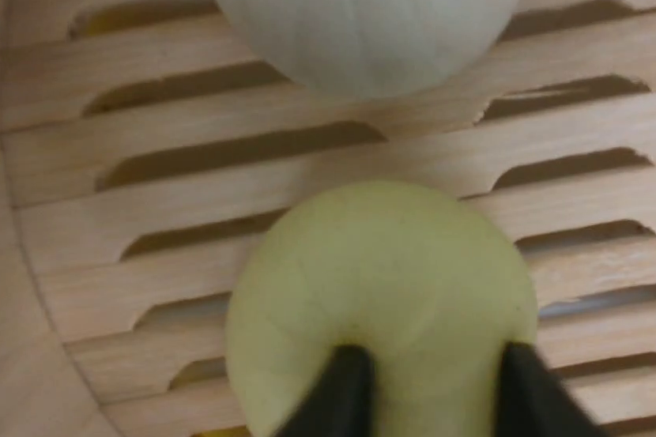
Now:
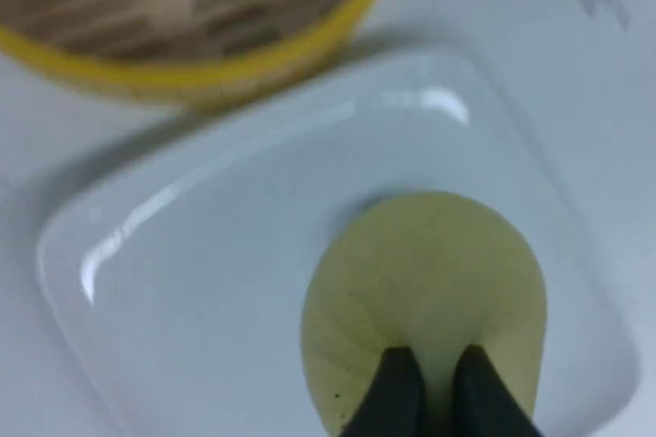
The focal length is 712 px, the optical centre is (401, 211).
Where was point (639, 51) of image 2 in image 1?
out of view
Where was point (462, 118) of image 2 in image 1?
out of view
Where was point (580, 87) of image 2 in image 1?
out of view
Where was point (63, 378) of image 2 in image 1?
out of view
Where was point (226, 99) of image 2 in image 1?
out of view
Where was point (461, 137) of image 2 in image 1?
out of view
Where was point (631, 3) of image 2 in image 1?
out of view
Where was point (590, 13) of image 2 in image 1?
out of view
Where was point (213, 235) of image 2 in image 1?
out of view
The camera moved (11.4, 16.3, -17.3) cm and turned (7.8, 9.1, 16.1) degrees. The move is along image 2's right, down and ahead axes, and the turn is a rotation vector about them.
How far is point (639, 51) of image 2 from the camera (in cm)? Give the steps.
In image 1: out of view, so can't triangulate
Depth by eye: about 40.7 cm
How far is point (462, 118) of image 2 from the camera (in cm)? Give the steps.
In image 1: out of view, so can't triangulate
Depth by eye: about 36.3 cm
